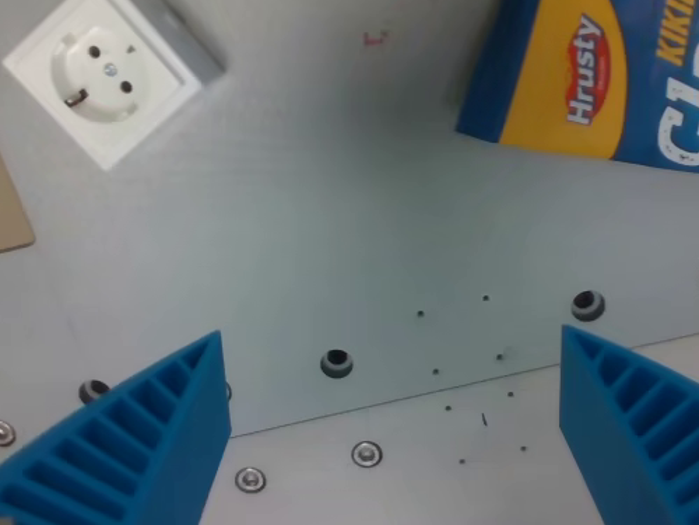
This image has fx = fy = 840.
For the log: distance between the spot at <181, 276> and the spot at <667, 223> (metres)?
0.251
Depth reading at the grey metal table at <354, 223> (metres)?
0.431
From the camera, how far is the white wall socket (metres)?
0.375
